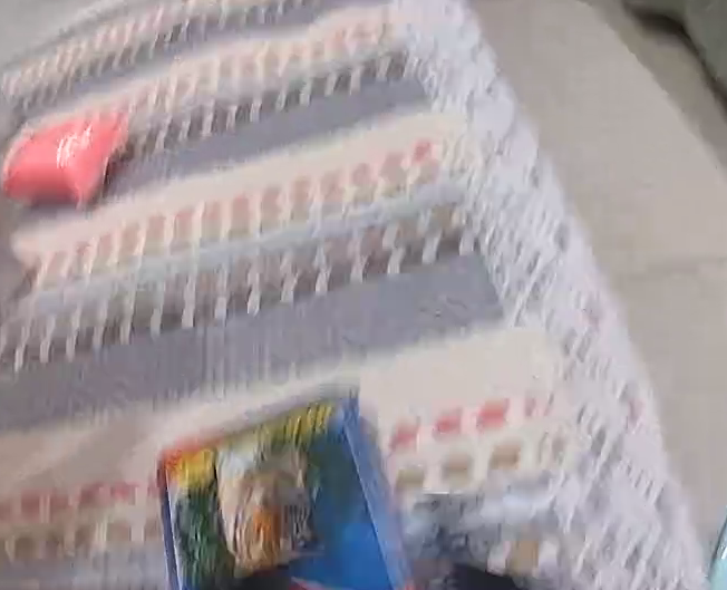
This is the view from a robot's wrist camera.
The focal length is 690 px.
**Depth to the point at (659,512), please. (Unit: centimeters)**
about 15.8 centimeters

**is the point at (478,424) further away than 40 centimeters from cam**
no

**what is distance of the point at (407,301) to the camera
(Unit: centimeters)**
about 22.2 centimeters

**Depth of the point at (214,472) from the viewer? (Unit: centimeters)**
about 18.8 centimeters

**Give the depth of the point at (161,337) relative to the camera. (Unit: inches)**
about 9.5 inches

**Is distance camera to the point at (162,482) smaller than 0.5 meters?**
yes

